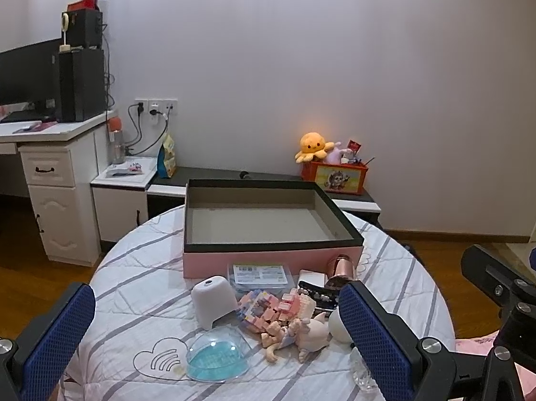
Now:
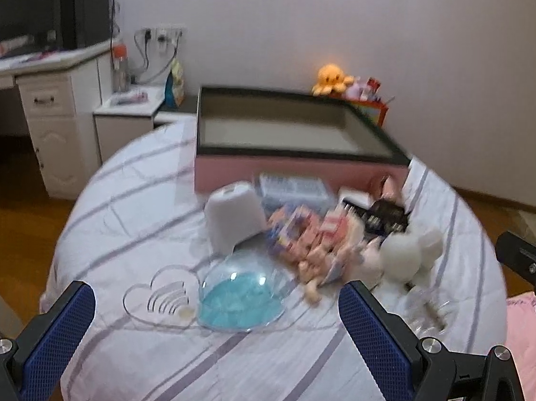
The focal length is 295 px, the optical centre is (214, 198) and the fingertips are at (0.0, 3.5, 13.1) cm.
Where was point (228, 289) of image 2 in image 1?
[208, 353]
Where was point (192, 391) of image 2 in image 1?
out of view
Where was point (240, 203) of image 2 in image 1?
[217, 291]
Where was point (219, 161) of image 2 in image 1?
[202, 255]
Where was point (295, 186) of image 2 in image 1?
[261, 274]
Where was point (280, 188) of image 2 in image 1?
[249, 276]
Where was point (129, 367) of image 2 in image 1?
out of view
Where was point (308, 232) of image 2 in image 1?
[268, 310]
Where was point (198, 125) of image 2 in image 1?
[186, 216]
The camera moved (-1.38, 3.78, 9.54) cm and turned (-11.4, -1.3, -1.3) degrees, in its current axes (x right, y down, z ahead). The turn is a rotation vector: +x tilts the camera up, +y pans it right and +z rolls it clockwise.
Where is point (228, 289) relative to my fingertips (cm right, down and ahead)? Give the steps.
In image 1: (208, 353)
Lens distortion: too large to triangulate
Depth by eye ≈ 23.0 cm
Right of the camera ≈ 1.2 cm
Down from the camera ≈ 7.4 cm
From the fingertips = (right, down, depth) - fingertips = (1.2, 7.4, 23.0) - (0.0, 3.5, 13.1) = (1.2, 3.9, 9.9) cm
Between the fingers? no
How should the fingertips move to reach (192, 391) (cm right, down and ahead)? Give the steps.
In image 1: out of view, so can't triangulate
Depth by eye ≈ 16.2 cm
Right of the camera ≈ -1.4 cm
Down from the camera ≈ 12.6 cm
From the fingertips = (right, down, depth) - fingertips = (-1.4, 12.6, 16.2) - (0.0, 3.5, 13.1) = (-1.4, 9.1, 3.1) cm
Between the fingers? no
